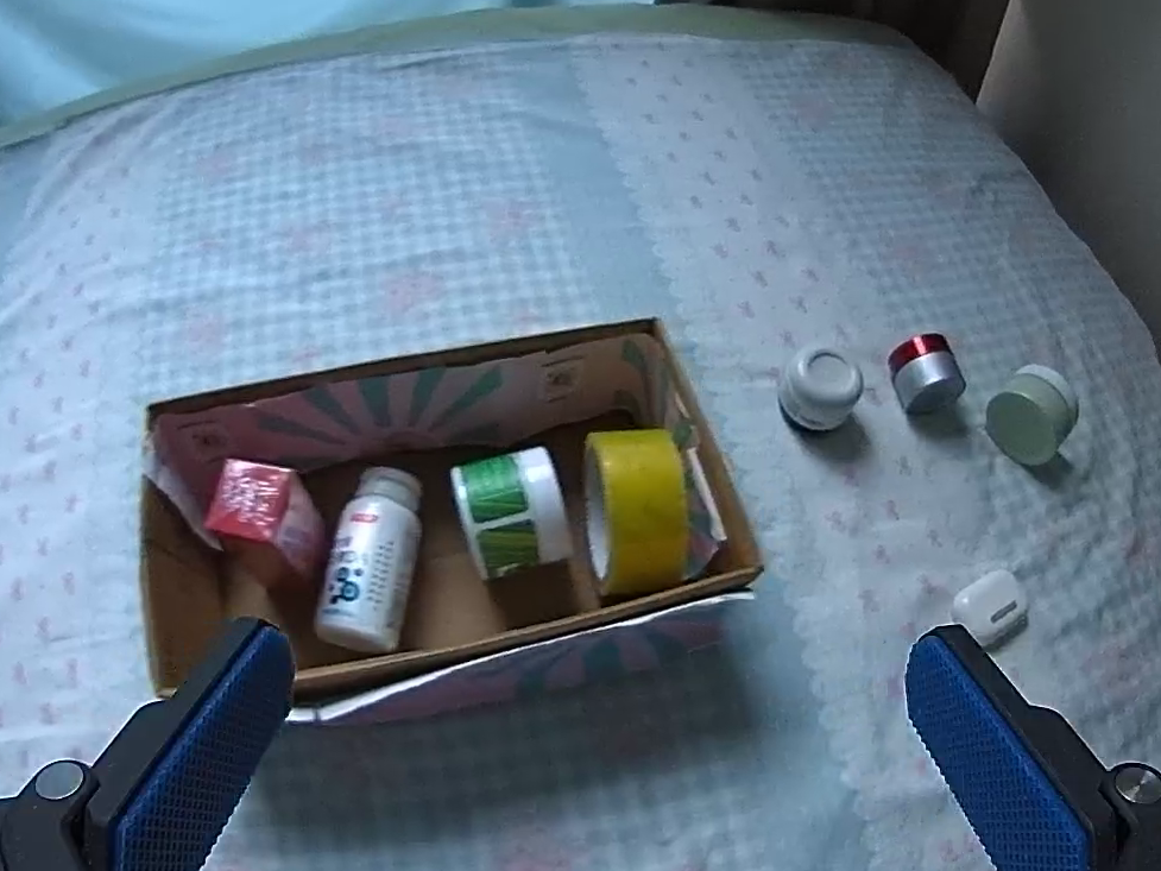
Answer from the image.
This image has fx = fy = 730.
Reading the picture like a line of English text, which of the green-labelled jar at <510, 510> or the white jar at <819, 389> would you reach last?
The white jar.
Scanning the photo from left to right, which object comes up first: the white bottle at <367, 557> or the yellow tape roll at <635, 510>?
The white bottle.
From the camera's view, can you rule out the yellow tape roll at <635, 510> being to the left of the white bottle at <367, 557>?
Yes.
If the white jar at <819, 389> were pushed directly toward the centre of the photo, which way would it move in the image, right or left?
Left.
